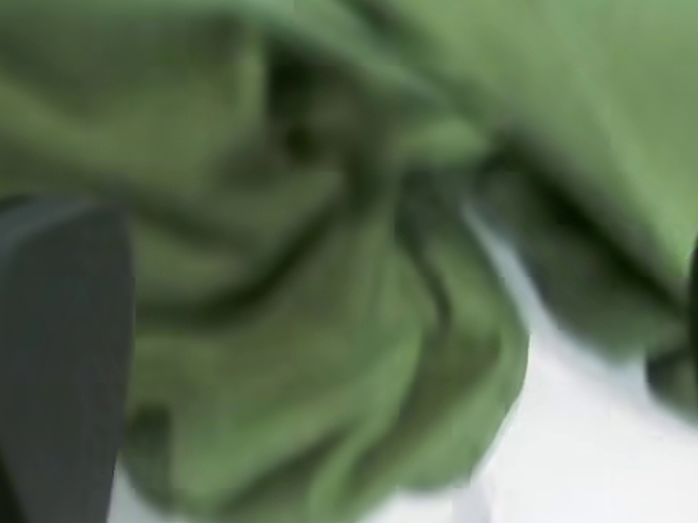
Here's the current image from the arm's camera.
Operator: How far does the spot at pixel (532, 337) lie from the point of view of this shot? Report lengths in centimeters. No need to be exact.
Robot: around 24 centimeters
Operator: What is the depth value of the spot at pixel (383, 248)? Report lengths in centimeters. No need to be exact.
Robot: around 20 centimeters
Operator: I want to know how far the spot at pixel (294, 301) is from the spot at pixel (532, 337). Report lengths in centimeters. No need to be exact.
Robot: around 8 centimeters
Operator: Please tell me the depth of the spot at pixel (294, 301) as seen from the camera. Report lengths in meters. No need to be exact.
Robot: around 0.19 meters
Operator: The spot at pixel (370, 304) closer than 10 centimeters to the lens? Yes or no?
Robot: no
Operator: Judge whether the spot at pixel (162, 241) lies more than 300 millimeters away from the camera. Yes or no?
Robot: no
